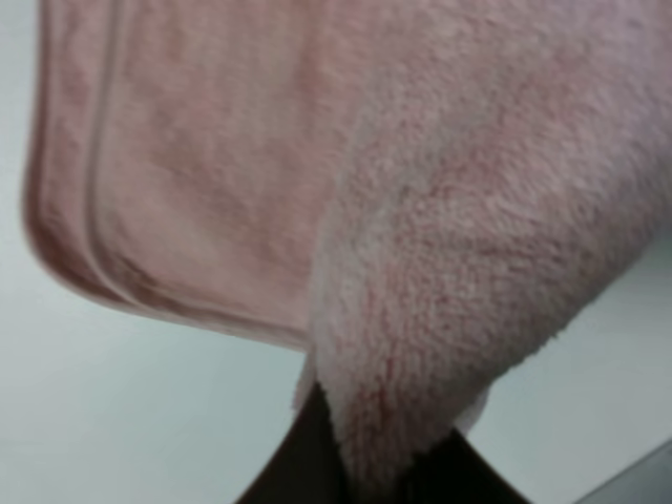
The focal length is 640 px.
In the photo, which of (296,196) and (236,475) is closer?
(296,196)

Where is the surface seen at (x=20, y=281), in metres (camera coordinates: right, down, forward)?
(-0.118, 0.013, 0.242)

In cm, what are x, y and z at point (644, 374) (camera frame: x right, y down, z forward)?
(11.3, 4.6, 23.6)

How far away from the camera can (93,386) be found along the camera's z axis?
250 mm

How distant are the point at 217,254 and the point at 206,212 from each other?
0.016m

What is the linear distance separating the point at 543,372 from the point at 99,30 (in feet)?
0.649

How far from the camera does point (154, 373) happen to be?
249 mm

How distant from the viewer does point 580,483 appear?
0.248 metres

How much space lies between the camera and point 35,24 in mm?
221

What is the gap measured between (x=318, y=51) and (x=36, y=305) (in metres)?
0.141

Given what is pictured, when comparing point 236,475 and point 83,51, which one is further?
point 236,475

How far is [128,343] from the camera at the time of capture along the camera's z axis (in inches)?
9.70

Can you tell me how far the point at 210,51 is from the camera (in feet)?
0.702

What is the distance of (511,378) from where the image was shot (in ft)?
0.789

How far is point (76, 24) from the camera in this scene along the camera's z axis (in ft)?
0.715

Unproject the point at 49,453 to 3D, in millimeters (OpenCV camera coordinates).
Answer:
(-112, 81, 254)

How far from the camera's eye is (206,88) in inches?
8.52

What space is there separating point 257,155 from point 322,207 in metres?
0.029

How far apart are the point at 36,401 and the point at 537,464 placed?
0.640 feet

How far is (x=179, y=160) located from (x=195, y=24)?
45mm
